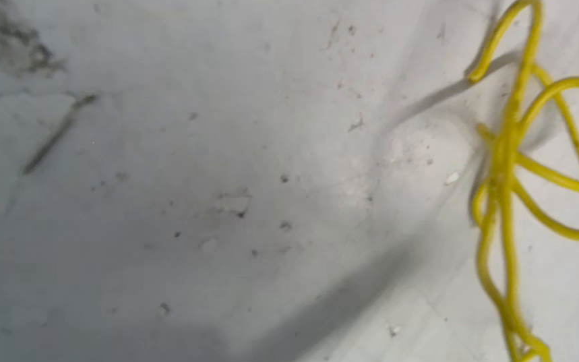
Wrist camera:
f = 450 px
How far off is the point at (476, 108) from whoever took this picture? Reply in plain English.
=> The camera is 11.5 centimeters from the point at (476, 108).
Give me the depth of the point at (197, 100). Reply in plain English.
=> 9.8 centimeters or so.
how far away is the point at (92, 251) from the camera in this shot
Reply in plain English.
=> Approximately 10.0 centimeters.
